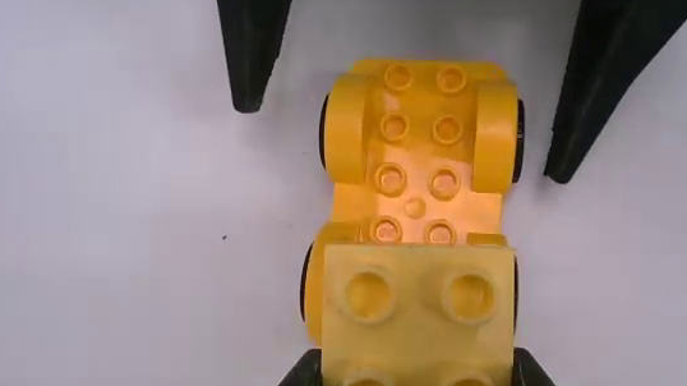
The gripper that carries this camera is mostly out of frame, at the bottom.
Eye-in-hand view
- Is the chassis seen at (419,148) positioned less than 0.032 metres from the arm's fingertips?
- nope
